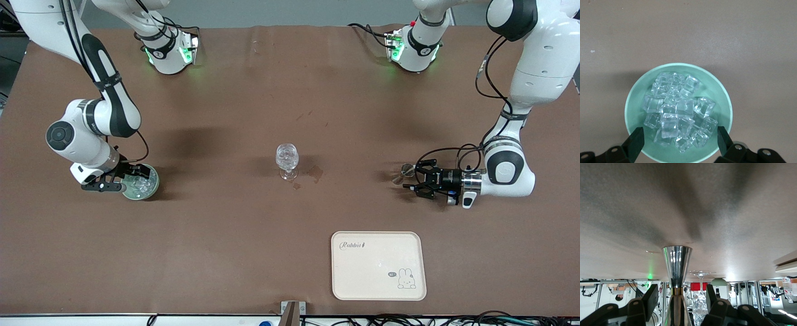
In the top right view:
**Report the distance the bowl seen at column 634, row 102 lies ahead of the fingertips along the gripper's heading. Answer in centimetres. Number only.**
1.5

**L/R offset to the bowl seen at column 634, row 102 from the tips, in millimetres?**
62 to the left

